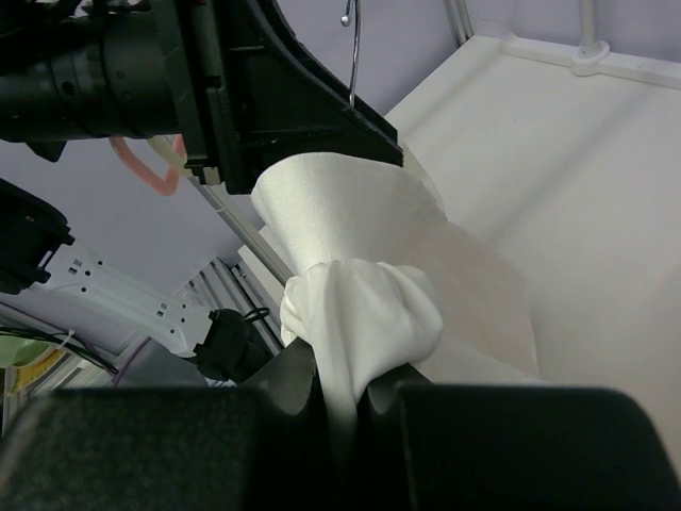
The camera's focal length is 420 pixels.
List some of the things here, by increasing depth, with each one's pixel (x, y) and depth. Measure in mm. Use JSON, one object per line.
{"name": "white pipe stand", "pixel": [585, 61], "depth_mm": 688}
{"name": "yellow object", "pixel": [26, 376], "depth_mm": 947}

